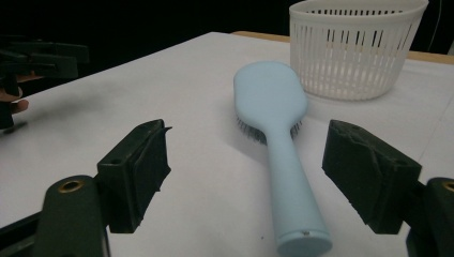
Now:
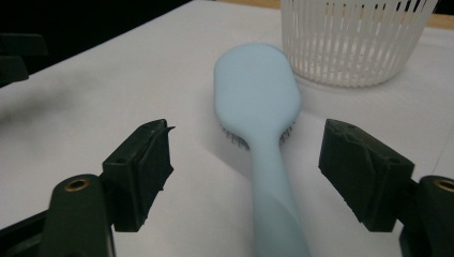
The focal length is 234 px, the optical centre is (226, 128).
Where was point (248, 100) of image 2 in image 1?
[265, 100]
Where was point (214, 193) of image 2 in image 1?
[233, 174]
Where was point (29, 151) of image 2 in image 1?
[65, 140]
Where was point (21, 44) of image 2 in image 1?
[70, 53]
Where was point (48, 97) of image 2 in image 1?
[81, 101]
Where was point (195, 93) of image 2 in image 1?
[214, 102]
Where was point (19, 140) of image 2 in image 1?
[56, 132]
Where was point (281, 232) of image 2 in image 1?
[294, 189]
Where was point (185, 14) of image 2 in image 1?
[203, 43]
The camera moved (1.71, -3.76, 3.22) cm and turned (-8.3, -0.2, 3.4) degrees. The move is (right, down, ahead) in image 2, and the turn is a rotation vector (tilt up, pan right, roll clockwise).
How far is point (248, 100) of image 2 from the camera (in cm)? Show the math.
Same point in image 1: (265, 100)
Lens distortion: small
Without the rotation = (265, 100) rotated by (8.3, 0.2, -3.4) degrees = (264, 62)
Disparity in y = 62 − 100 = -38 px
Pixels from centre = 62 − 128 = -66 px
Depth = (focal length × move down − pixels from centre × move ahead) ÷ disparity = (234 × (-3.76) − (-66) × 3.22) ÷ (-38) = (-879.84 − (-212.52)) ÷ (-38) = -667.32 ÷ (-38) = 17.6 cm
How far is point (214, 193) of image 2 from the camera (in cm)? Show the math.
Same point in image 1: (233, 174)
Lens distortion: small
Without the rotation = (233, 174) rotated by (8.3, 0.2, -3.4) degrees = (235, 139)
Disparity in y = 139 − 193 = -54 px
Pixels from centre = 139 − 128 = 11 px
Depth = (focal length × move down − pixels from centre × move ahead) ÷ disparity = (234 × (-3.76) − 11 × 3.22) ÷ (-54) = (-879.84 − 35.42) ÷ (-54) = -915.26 ÷ (-54) = 16.9 cm
